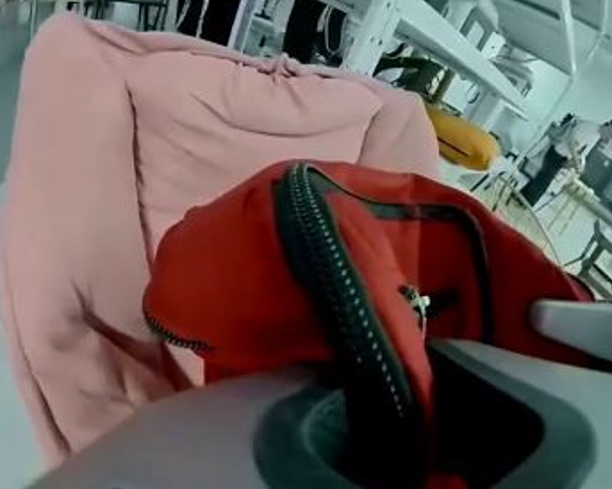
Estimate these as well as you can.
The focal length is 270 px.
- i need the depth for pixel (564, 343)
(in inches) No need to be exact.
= 4
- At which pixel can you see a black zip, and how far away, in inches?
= (359, 336), 3 inches
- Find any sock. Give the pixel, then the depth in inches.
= Not in the image.
